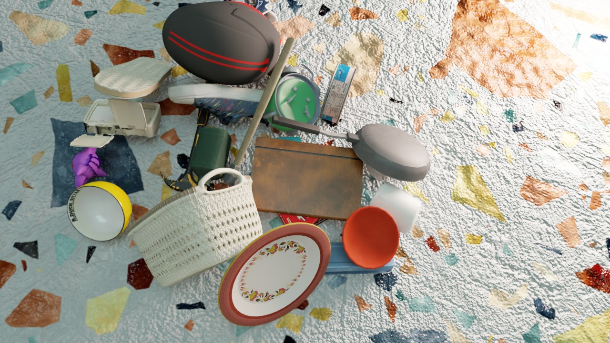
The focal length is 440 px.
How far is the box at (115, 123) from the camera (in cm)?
90.1
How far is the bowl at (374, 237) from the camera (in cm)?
86.5
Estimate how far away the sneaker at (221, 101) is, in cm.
95.0
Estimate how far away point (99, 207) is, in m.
0.825
